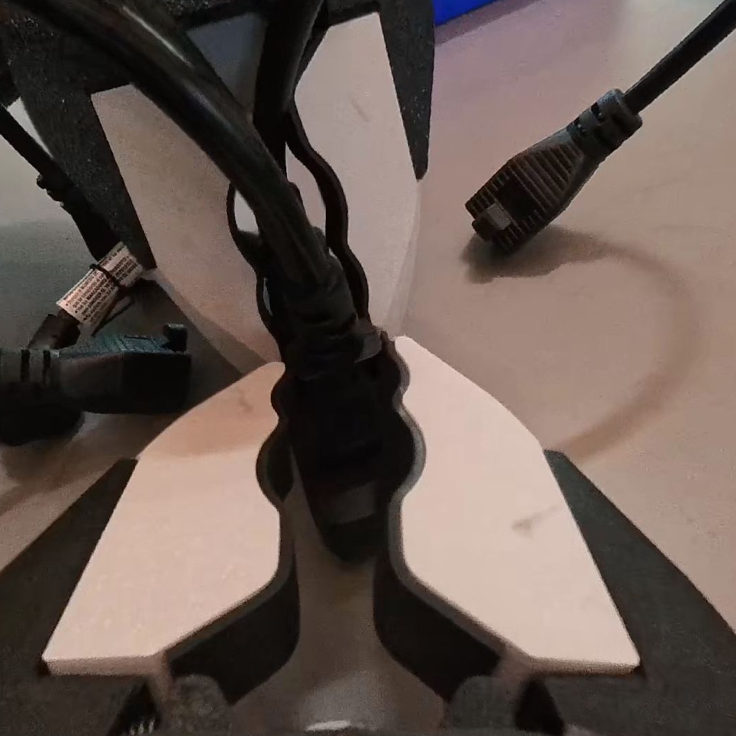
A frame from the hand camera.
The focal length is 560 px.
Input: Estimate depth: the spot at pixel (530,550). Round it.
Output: Close to 8 cm.
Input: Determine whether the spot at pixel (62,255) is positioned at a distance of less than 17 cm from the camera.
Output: No
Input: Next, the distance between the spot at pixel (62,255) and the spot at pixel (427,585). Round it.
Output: Roughly 30 cm in a straight line.
